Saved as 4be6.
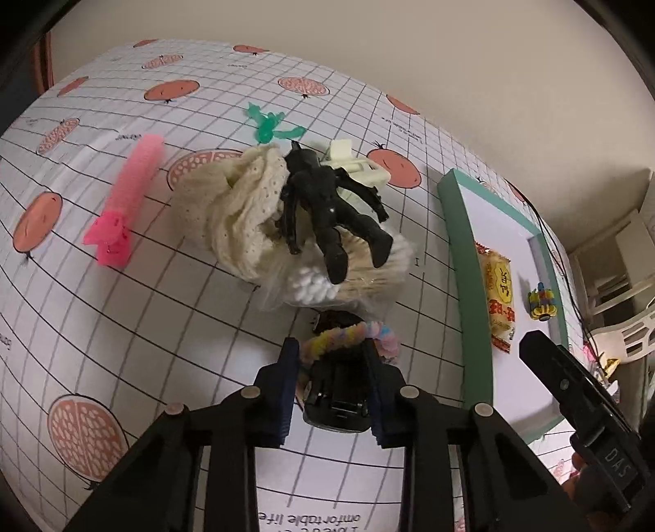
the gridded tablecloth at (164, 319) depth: 12.2 cm
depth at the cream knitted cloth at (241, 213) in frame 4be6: 12.0 cm
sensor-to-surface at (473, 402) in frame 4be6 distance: 15.5 cm
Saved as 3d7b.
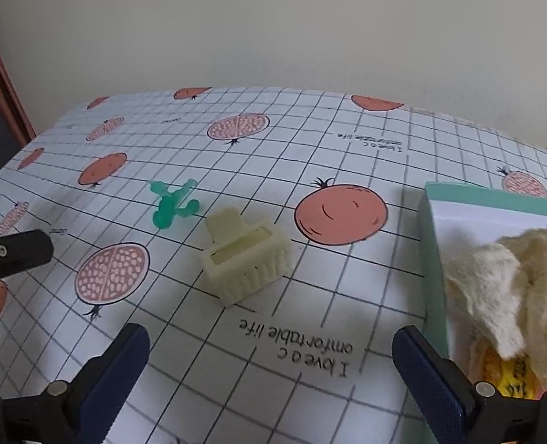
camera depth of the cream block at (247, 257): 16.0 cm
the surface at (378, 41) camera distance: 32.5 cm
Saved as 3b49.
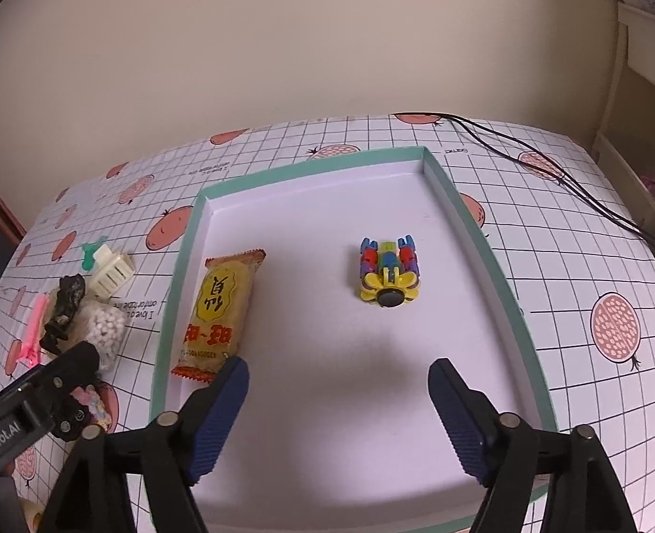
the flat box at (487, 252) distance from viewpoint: 17.5 cm
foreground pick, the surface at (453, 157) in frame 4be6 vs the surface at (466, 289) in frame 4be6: the surface at (466, 289) in frame 4be6
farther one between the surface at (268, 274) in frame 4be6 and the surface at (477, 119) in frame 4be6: the surface at (477, 119) in frame 4be6
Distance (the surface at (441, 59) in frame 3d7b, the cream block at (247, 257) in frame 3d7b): 36.4 cm
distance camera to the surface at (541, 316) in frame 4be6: 22.4 cm
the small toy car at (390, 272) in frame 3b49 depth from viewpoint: 16.3 cm
